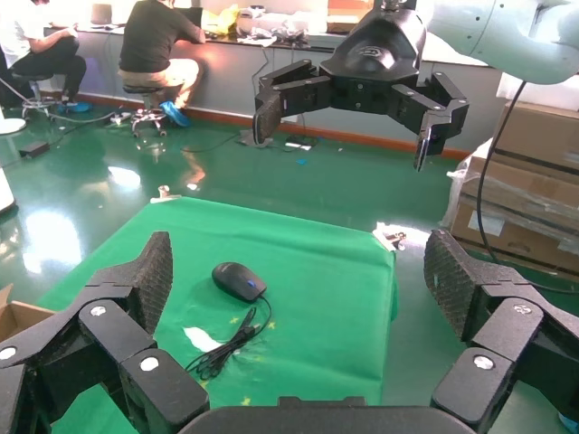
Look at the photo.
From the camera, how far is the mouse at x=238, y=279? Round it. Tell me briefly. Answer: I'd say 2 feet.
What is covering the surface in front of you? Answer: A green cloth is covering the surface in front of me.
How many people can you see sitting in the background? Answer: I can see two people sitting in the background.
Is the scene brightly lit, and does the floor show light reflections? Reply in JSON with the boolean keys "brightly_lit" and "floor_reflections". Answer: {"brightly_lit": true, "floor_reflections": true}
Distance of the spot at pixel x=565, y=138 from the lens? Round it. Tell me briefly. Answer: About 5 feet from the camera.
